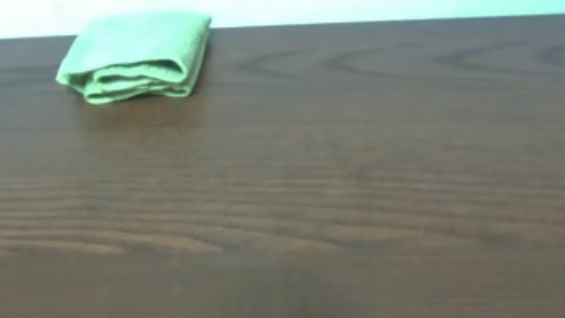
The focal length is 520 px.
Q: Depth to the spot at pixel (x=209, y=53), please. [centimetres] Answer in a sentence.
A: The photo places the spot at pixel (x=209, y=53) at a depth of 55.9 cm.
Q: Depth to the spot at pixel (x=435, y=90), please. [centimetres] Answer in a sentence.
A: The photo places the spot at pixel (x=435, y=90) at a depth of 47.9 cm.
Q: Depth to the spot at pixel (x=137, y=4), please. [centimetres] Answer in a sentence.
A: The photo places the spot at pixel (x=137, y=4) at a depth of 61.7 cm.
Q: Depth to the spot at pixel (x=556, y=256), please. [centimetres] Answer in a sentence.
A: The photo places the spot at pixel (x=556, y=256) at a depth of 31.5 cm.
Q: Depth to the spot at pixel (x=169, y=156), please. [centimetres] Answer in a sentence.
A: The photo places the spot at pixel (x=169, y=156) at a depth of 40.8 cm.
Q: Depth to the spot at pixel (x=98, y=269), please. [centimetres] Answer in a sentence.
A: The photo places the spot at pixel (x=98, y=269) at a depth of 31.3 cm.
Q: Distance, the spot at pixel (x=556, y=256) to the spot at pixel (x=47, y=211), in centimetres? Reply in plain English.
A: Straight-line distance, the spot at pixel (x=556, y=256) to the spot at pixel (x=47, y=211): 33.3 cm.
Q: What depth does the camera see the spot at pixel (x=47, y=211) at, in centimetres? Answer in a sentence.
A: The z-distance from the camera to the spot at pixel (x=47, y=211) is 35.8 cm.
